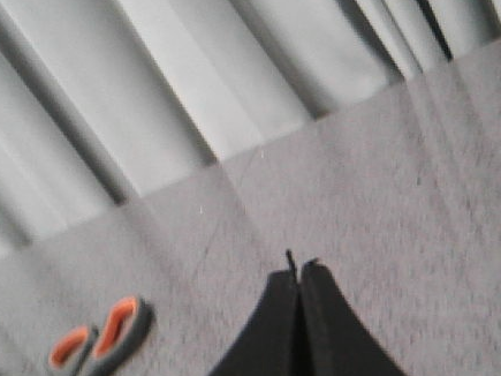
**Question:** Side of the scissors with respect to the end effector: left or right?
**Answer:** left

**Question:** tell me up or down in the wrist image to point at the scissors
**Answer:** down

